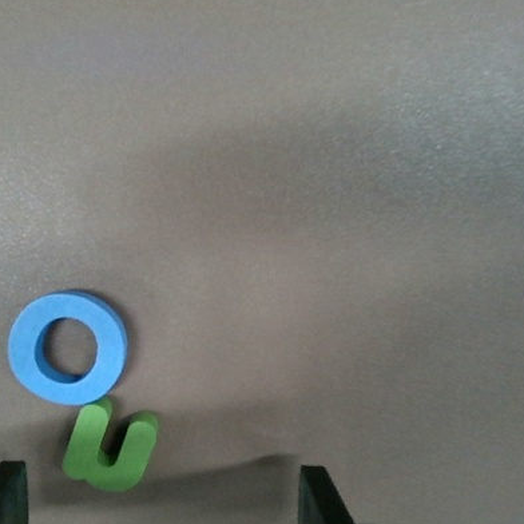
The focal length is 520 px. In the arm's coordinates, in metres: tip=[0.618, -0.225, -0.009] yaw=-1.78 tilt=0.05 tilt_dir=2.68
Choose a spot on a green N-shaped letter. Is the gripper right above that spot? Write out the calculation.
Green N-shaped letter: at (88, 463)
Where the gripper would land: (162, 494)
Offset right in the picture ≈ -0.020 m
Offset up in the picture ≈ 0.017 m
Picture right, in the arm's axes = (cos(yaw), sin(yaw)) = (cos(-1.78), sin(-1.78)) = (-0.208, -0.978)
Picture up, in the arm's axes = (-sin(yaw), cos(yaw)) = (0.978, -0.208)
Move = offset right × picture right + offset up × picture up = -0.020 × (-0.208, -0.978) + 0.017 × (0.978, -0.208) = (0.021, 0.016) m
New position = tip + move = (0.618, -0.225) + (0.021, 0.016) = (0.639, -0.209) m
Distance to move = √(0.021² + 0.016²) = 0.026 m
Lined up (within 0.02 m)? 0.026 ≥ 0.02, so no
